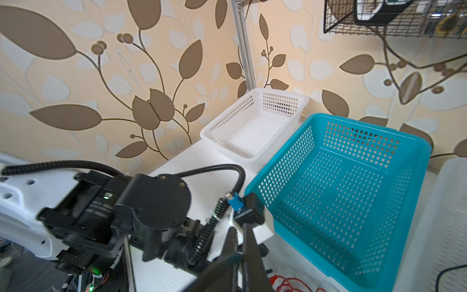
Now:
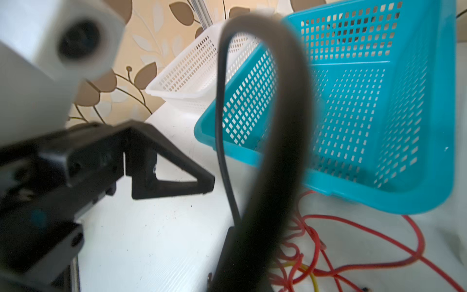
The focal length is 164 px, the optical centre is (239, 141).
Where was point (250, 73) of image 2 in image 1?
[287, 152]
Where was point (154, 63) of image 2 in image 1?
[203, 103]
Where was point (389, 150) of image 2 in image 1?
[370, 249]
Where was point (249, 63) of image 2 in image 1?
[288, 146]
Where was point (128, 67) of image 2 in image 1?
[184, 105]
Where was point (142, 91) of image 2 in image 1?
[189, 123]
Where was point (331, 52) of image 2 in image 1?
[346, 148]
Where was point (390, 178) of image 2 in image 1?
[366, 272]
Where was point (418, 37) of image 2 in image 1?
[405, 172]
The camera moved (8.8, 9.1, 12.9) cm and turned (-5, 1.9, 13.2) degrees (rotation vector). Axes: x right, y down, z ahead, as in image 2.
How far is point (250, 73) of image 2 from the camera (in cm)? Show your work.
Same point in image 1: (287, 152)
Lens distortion: small
With the camera's turn undone = (287, 152) rotated by (5, -1.9, -13.2) degrees = (281, 127)
Disparity in y = 127 - 73 = 54 px
Pixels from centre = 127 - 141 = -14 px
Depth = (focal length * move down - pixels from centre * move ahead) / disparity = (164 * 9.1 - (-14) * 12.9) / 54 = (1492.4 - (-180.6)) / 54 = 1673 / 54 = 31.0 cm
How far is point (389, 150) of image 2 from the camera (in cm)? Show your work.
Same point in image 1: (370, 249)
Lens distortion: small, but non-square pixels can throw off triangulation
Depth by eye ≈ 19.1 cm
